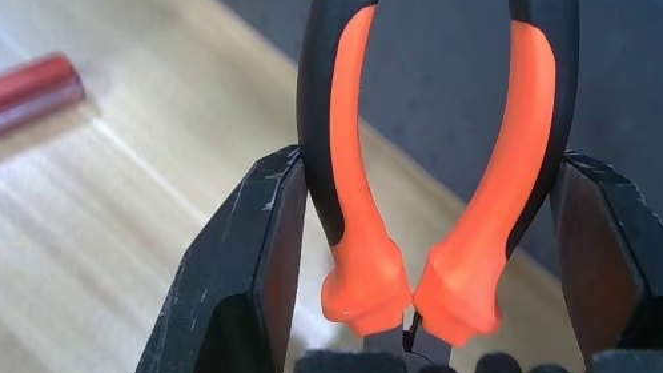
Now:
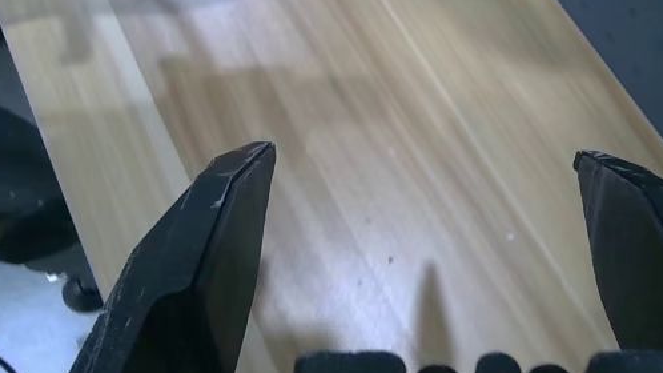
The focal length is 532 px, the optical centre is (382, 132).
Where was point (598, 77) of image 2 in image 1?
[402, 186]
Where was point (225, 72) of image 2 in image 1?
out of view
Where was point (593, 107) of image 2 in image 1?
[406, 221]
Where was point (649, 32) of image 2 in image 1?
[436, 136]
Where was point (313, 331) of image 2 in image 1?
out of view
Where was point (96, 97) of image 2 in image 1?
out of view
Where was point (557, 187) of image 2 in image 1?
hidden
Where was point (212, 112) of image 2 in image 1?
out of view
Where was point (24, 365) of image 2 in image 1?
out of view
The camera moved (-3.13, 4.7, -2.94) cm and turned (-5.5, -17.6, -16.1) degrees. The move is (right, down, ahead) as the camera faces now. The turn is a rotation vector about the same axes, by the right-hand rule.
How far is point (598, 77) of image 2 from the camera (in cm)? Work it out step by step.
Same point in image 1: (402, 186)
Lens distortion: small
Without the rotation = (402, 186) rotated by (5.5, 17.6, 16.1) degrees = (560, 164)
Shift in y = 164 - 77 = 87 px
Pixels from centre = 164 - 132 = 32 px
Depth = (focal length * move down - pixels from centre * move ahead) / shift = (532 * 4.7 - 32 * (-2.94)) / 87 = (2500.4 - (-94.08)) / 87 = 2594.48 / 87 = 29.8 cm
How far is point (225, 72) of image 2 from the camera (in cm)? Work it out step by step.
Same point in image 1: out of view, so can't triangulate
Estimated depth ≈ 27.6 cm
